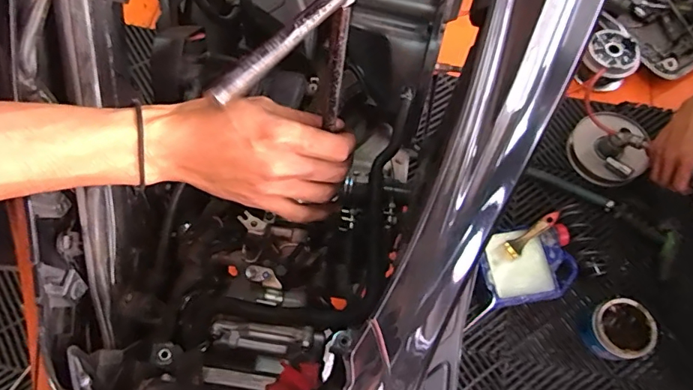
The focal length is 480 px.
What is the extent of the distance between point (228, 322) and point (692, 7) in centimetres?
122.2

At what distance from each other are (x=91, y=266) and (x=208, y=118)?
19.5cm

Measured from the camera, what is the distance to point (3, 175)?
27.7 centimetres

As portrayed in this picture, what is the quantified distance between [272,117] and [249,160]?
34mm

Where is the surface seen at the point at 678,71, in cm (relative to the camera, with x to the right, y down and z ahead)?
(72.4, -26.9, 103.7)

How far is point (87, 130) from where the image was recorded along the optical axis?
0.299 m

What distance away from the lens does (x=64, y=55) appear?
39.8 centimetres

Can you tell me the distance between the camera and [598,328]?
0.807m

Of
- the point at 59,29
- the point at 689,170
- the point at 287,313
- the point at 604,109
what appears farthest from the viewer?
the point at 604,109

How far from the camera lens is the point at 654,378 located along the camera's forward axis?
0.853 metres

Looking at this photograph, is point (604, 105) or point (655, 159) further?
point (604, 105)

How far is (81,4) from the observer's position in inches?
15.92

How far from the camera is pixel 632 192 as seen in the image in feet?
3.063

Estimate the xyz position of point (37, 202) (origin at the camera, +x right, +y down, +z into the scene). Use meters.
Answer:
(-0.217, 0.005, 0.333)

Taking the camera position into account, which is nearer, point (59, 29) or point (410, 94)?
point (59, 29)

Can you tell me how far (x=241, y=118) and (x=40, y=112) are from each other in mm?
120

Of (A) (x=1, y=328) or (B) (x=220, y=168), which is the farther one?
(A) (x=1, y=328)

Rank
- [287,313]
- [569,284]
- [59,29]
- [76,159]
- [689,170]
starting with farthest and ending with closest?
1. [569,284]
2. [689,170]
3. [287,313]
4. [59,29]
5. [76,159]

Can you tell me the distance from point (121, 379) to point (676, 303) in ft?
3.157

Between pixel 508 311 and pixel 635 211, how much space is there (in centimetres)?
32.7

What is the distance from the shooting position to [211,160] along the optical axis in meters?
0.333

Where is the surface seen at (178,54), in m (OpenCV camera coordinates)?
(-0.204, -0.170, 0.575)

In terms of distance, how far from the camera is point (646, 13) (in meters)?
1.121
